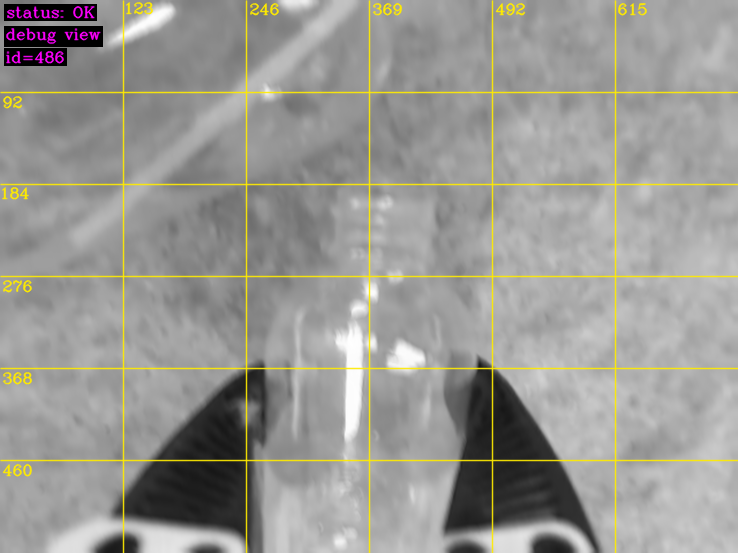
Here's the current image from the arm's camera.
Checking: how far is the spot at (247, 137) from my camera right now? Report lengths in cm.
10.5
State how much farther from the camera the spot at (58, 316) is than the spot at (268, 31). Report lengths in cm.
2.7
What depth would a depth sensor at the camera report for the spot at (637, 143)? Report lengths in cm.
10.3
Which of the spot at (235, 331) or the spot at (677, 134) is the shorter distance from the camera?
spot at (677, 134)
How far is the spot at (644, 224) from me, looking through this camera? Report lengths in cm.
11.0
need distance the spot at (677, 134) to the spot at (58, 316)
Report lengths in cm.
14.2
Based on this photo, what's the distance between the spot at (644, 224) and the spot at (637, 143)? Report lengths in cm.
1.7
